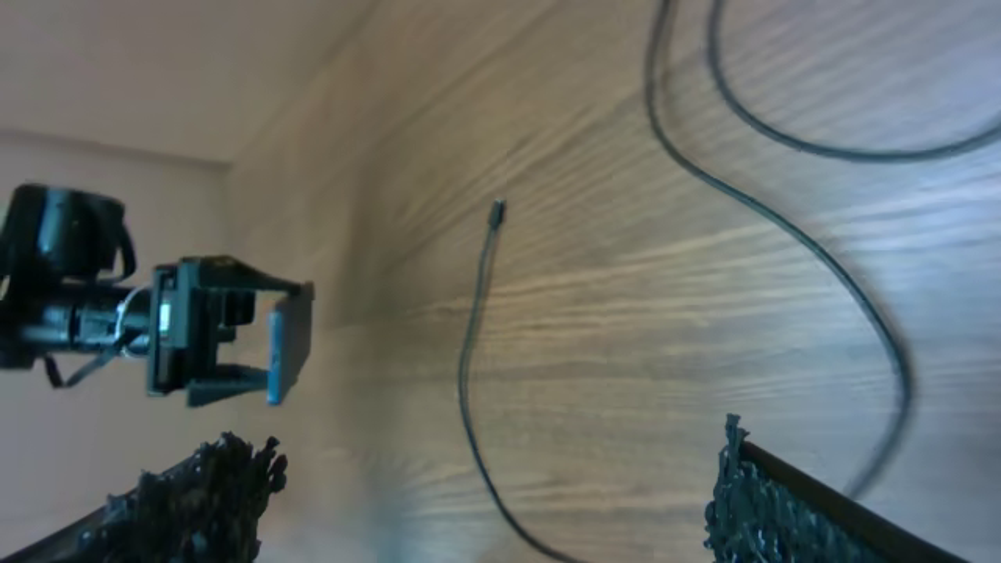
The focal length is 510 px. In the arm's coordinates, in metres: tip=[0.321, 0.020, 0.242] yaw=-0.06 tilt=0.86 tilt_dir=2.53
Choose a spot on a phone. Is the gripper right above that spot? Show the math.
Phone: pixel (288, 352)
Spot straight below the gripper: (828, 338)
Error right in the picture ~ -0.315 m
Error up in the picture ~ -0.029 m
Picture right, in the arm's axes = (cos(yaw), sin(yaw)) = (cos(-0.06), sin(-0.06)) = (0.998, -0.060)
Picture up, in the arm's axes = (-sin(yaw), cos(yaw)) = (0.060, 0.998)
Move = error right * picture right + error up * picture up = -0.315 * (0.998, -0.060) + (-0.029) * (0.060, 0.998) = (-0.316, -0.010) m
Target = tip + move = (0.321, 0.020) + (-0.316, -0.010) = (0.005, 0.010) m
Length of the move = sqrt((-0.316)**2 + (-0.010)**2) = 0.316 m
Lined up (within 0.02 m)? 0.316 >= 0.02, so no
